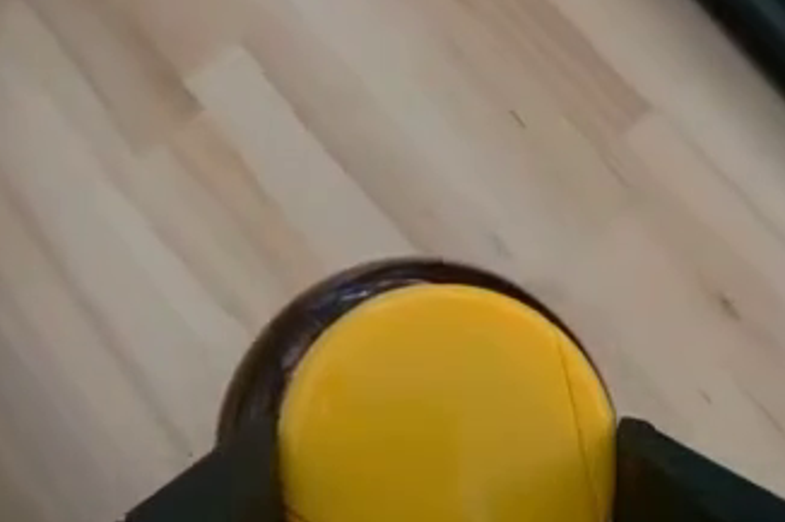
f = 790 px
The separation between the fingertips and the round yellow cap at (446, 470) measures 0.3 inches.
